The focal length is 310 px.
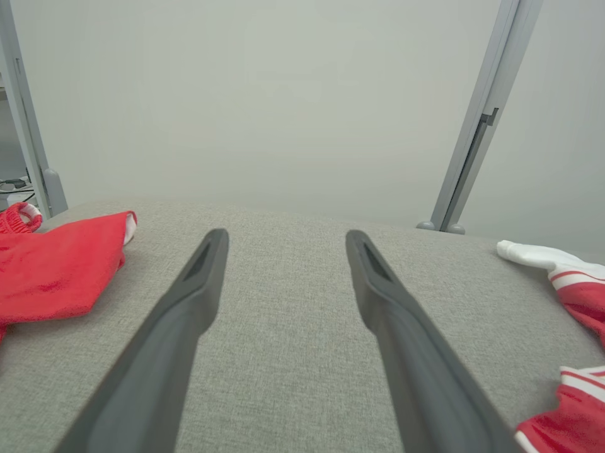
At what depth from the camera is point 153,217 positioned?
0.389 meters

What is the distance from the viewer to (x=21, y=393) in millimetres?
182

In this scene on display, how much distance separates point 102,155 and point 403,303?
85.7cm

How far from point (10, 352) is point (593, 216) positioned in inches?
38.00

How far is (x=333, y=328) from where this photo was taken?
0.246 m

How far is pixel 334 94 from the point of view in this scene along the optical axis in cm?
60.5

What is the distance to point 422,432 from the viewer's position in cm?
5.6

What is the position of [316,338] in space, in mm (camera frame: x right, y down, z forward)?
(11, 85, 236)

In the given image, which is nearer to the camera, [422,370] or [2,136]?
[422,370]

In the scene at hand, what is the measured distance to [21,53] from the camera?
24.91 inches

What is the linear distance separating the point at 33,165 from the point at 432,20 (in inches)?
42.04

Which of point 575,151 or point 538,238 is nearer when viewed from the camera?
point 575,151

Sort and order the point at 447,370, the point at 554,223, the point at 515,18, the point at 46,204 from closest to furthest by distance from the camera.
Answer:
the point at 447,370, the point at 515,18, the point at 554,223, the point at 46,204

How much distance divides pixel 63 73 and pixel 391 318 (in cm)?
87.2

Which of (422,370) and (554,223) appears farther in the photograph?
(554,223)

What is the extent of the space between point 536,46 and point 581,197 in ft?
1.109

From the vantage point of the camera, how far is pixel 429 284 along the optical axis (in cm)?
30.4

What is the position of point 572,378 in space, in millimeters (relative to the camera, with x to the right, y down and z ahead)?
(174, 98, 196)

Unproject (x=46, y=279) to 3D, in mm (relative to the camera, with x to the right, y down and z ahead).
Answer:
(-189, 39, 221)

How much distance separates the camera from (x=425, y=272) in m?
0.325

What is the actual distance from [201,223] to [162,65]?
431 millimetres

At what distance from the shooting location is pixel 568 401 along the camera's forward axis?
0.184 meters

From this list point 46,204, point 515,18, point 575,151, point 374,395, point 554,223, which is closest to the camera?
point 374,395
